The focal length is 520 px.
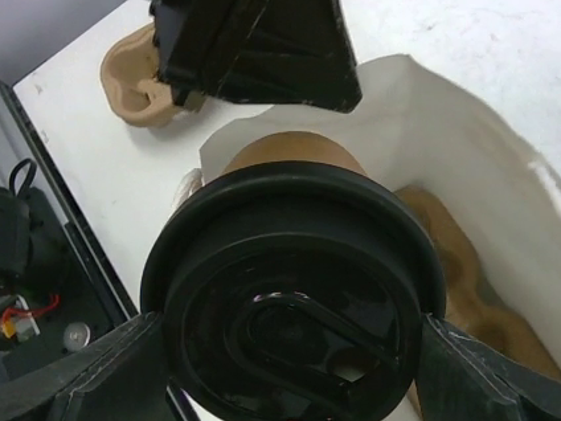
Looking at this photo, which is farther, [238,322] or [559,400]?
[238,322]

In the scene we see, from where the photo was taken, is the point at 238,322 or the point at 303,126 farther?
the point at 303,126

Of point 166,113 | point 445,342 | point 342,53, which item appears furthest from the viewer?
point 166,113

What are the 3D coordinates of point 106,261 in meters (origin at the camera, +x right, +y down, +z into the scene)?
(-0.184, 0.054, 0.554)

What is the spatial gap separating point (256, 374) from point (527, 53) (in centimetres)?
49.5

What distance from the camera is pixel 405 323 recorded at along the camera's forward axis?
0.423 feet

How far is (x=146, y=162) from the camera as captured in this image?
58.2cm

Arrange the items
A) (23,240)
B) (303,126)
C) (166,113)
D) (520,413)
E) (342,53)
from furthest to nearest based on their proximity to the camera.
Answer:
1. (166,113)
2. (23,240)
3. (303,126)
4. (342,53)
5. (520,413)

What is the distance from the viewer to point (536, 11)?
0.528 m

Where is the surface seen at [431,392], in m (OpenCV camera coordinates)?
(0.039, 0.047, 0.131)

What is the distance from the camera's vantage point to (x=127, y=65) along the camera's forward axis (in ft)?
1.876

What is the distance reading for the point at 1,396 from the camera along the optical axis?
8.6 centimetres

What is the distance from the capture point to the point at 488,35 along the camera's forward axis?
0.532m

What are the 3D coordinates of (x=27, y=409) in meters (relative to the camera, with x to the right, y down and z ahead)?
(-0.038, 0.030, 0.078)

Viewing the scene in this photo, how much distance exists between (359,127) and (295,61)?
3.76 inches

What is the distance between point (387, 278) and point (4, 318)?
52.0cm

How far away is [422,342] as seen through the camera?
0.138 metres

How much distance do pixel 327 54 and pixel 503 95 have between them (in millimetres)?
352

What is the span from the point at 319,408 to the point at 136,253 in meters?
0.433

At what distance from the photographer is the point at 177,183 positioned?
56.3 centimetres

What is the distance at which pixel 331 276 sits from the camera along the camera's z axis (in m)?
0.130

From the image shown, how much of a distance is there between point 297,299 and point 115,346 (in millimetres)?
44

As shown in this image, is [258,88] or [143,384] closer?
[143,384]
